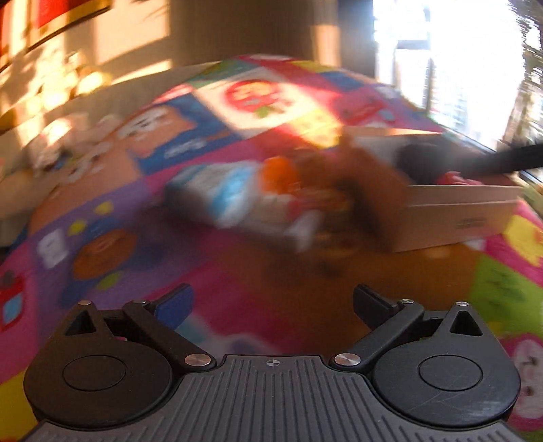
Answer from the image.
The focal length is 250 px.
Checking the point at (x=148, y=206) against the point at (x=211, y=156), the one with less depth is the point at (x=148, y=206).
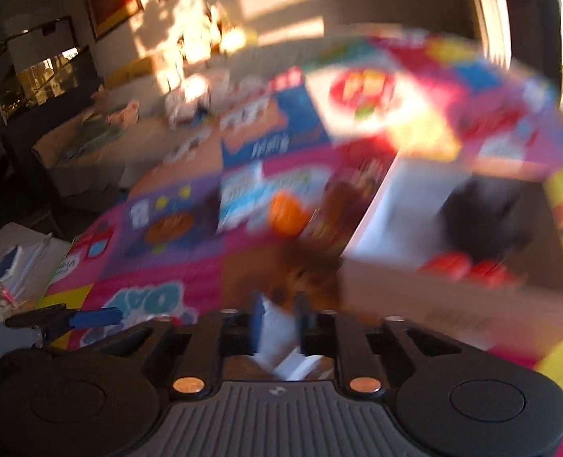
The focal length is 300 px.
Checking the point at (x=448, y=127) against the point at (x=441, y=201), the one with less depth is the point at (x=441, y=201).
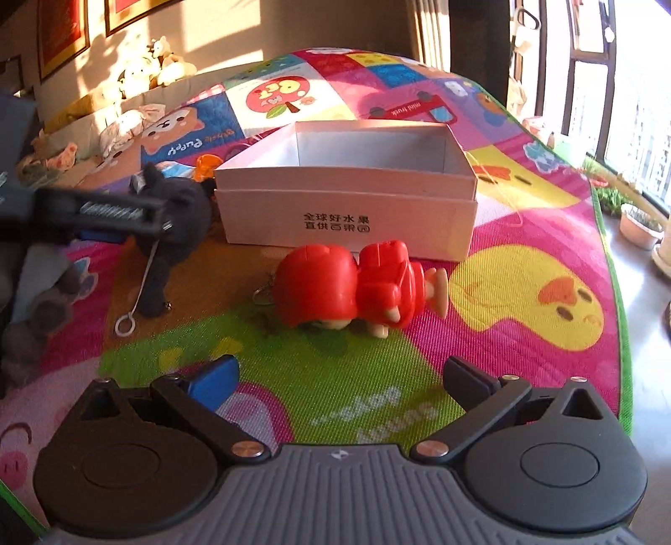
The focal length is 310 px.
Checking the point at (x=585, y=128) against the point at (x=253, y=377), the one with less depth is the point at (x=253, y=377).
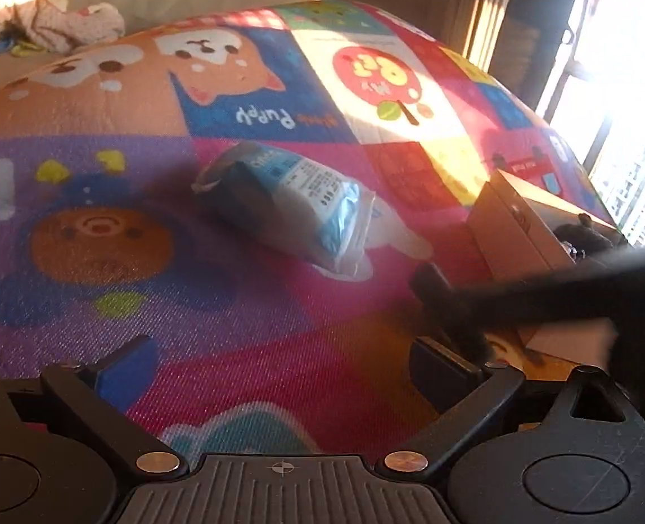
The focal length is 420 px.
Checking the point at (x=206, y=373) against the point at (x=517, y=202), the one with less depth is the point at (x=206, y=373).
